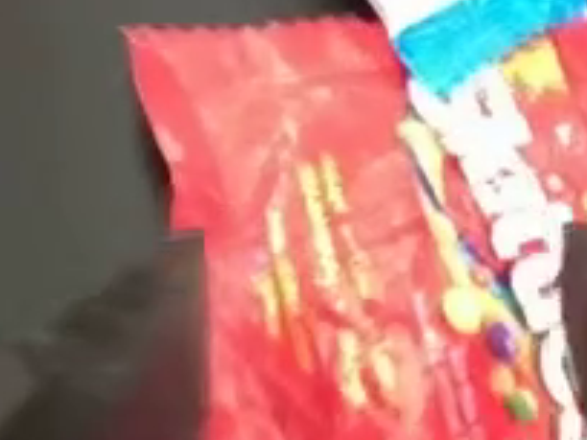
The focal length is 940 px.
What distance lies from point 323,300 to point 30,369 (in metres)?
0.05

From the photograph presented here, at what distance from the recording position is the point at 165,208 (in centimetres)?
13.1

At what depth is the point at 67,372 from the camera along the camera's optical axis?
0.07 m

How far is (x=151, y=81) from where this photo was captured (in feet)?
0.44

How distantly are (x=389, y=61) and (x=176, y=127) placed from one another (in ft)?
0.11

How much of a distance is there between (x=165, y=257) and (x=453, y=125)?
53 mm

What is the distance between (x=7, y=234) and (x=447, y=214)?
59 mm

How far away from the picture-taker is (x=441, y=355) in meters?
0.12

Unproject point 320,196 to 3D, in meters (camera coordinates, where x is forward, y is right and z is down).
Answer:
(0.126, 0.004, -0.003)

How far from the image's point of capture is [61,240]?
0.421 feet

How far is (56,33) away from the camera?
138 millimetres

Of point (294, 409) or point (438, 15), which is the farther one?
point (438, 15)

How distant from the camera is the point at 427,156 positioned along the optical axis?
0.427ft

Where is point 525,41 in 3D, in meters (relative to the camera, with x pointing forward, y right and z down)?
(0.138, 0.035, -0.027)

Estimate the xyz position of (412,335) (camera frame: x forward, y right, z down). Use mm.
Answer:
(121, 15, 14)

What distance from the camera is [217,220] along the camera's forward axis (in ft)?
0.41

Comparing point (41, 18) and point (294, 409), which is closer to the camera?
point (294, 409)

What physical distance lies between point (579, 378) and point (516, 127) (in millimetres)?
43

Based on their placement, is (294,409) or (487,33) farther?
(487,33)

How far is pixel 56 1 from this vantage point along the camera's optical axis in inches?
5.51
